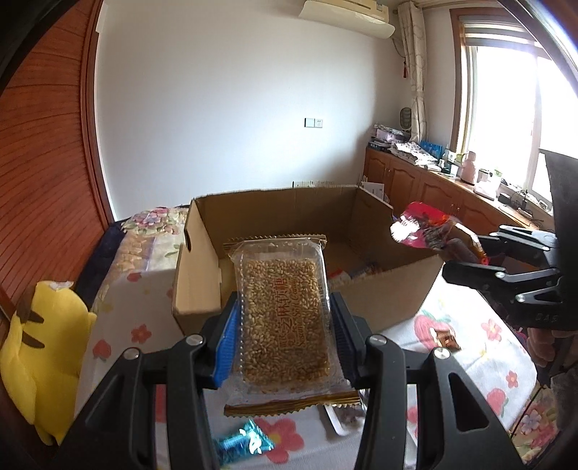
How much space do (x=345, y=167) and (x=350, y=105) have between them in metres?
0.635

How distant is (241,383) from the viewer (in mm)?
85

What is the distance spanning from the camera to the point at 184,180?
68.95 inches

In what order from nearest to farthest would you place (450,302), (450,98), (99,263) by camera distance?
(450,302)
(99,263)
(450,98)

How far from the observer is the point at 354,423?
0.518 ft

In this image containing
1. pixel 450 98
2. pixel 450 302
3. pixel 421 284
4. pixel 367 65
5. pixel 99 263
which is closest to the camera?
pixel 421 284

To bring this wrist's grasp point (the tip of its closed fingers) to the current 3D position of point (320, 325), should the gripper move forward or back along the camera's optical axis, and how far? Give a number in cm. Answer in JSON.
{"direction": "back", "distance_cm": 2.7}

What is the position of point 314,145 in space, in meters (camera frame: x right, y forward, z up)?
(0.241, 1.887, 0.854)

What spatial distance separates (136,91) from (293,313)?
204.6cm

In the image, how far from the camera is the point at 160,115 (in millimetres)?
1382

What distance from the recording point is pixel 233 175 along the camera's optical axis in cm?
185.8

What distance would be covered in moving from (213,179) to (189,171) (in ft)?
0.752

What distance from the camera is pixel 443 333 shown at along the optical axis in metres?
0.230

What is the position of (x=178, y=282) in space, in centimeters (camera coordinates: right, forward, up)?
(-9.3, 17.0, -3.6)

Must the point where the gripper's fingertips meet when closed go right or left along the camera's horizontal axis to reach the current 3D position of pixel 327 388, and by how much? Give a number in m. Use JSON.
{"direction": "right", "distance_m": 0.019}

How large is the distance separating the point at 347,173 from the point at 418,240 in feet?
7.008

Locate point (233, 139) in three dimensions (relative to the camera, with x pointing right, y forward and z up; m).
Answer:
(-0.447, 1.683, 0.840)

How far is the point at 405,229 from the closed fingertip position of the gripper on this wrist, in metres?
0.113

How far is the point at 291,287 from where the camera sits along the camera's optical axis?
0.381 ft

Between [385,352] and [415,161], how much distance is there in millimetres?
1771

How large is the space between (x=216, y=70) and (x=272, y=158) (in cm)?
93.8

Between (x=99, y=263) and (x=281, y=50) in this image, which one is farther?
(x=281, y=50)

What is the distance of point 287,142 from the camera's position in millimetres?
1813

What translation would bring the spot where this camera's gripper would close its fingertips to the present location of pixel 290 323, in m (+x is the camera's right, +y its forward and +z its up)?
(0.002, -0.027, -0.006)

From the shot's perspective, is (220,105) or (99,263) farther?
(220,105)

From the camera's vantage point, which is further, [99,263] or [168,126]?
[168,126]

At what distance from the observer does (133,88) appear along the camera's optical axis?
1.150 meters
